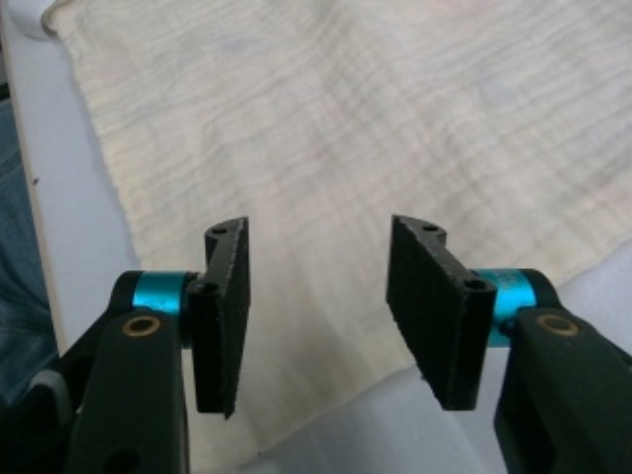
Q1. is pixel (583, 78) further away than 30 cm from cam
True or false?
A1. false

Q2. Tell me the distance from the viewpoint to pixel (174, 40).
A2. 21.5 cm

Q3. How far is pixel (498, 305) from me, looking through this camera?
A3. 7.7 cm

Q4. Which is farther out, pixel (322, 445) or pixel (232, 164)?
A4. pixel (232, 164)

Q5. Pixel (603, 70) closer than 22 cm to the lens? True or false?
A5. true

